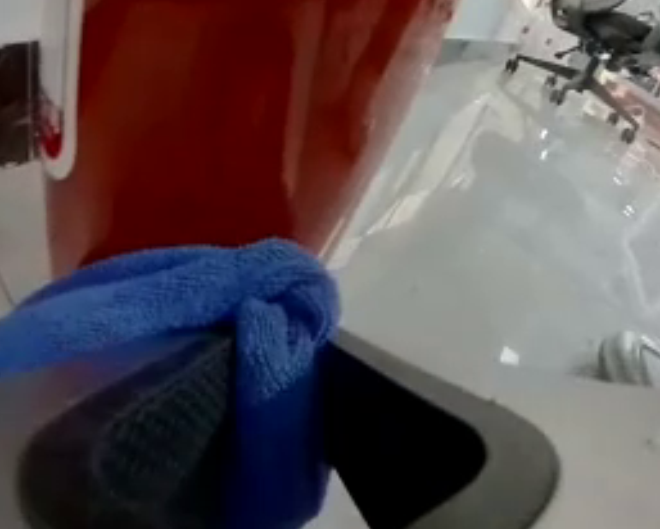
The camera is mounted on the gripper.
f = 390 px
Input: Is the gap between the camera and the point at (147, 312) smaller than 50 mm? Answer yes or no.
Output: No.
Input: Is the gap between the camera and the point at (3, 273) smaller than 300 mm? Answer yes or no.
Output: Yes.
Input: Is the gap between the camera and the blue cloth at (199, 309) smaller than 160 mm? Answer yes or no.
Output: Yes.
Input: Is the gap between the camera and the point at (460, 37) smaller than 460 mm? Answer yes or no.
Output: No.
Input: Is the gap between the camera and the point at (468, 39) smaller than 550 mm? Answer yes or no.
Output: No.
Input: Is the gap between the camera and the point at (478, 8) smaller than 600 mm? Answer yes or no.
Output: No.
